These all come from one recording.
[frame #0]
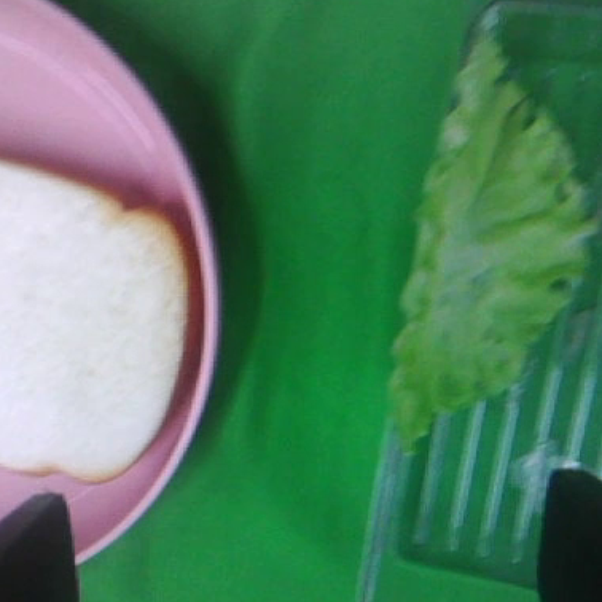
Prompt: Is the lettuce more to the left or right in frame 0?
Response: Right.

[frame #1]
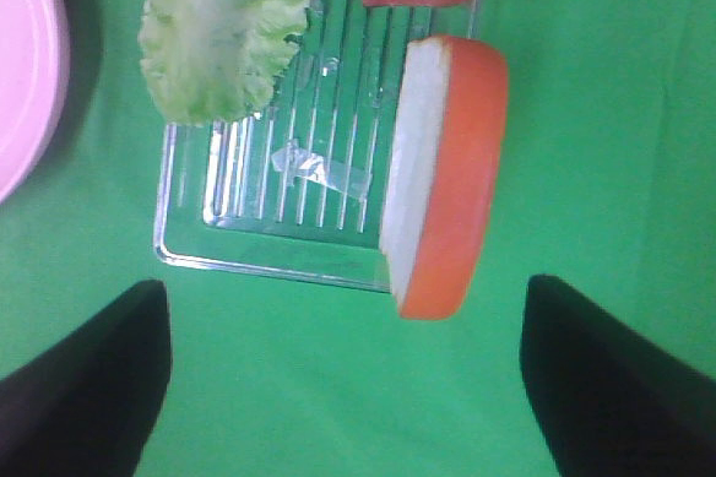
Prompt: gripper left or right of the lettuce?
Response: Right.

